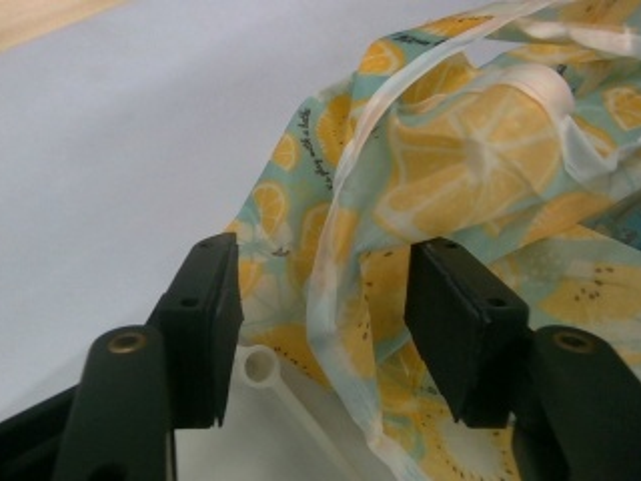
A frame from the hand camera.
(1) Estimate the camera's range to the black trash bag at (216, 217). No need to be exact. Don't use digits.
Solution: no black trash bag in this image
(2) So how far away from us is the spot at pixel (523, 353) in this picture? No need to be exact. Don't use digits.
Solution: seven centimetres
